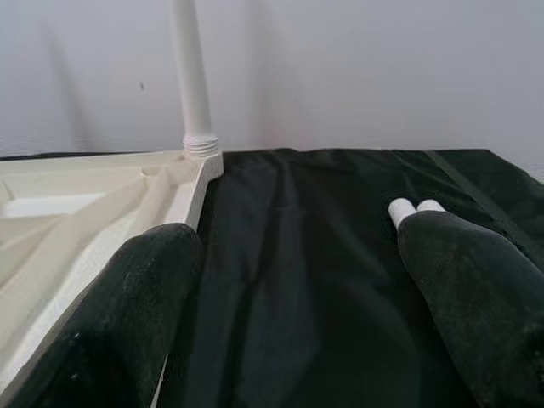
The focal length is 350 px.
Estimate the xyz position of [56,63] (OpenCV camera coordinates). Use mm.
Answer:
(-372, -234, 582)

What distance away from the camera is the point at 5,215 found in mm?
371

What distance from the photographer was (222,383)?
0.199 m

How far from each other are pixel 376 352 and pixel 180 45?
383mm

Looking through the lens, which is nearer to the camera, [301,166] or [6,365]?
[6,365]

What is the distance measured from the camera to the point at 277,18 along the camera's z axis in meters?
0.516

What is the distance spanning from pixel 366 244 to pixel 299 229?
2.70 inches

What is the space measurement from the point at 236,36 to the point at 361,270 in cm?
42.0

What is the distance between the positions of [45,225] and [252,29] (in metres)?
0.396

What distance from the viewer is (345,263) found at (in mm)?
306

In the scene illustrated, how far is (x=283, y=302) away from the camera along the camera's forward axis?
0.859ft

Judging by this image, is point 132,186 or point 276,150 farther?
point 276,150

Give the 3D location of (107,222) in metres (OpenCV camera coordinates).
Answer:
(-0.180, 0.024, 0.369)

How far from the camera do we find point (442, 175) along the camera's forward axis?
49.3cm

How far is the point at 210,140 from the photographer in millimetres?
460

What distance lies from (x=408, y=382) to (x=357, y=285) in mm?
87

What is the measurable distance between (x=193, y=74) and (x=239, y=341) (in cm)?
32.7

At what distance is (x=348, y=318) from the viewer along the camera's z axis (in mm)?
247

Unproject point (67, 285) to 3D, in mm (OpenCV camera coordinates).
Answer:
(-171, 71, 283)

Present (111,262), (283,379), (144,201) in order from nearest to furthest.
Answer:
(111,262) < (283,379) < (144,201)

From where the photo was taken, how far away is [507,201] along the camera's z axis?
0.425 meters

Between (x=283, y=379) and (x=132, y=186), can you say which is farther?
(x=132, y=186)

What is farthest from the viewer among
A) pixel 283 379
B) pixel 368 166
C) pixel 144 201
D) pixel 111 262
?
pixel 368 166
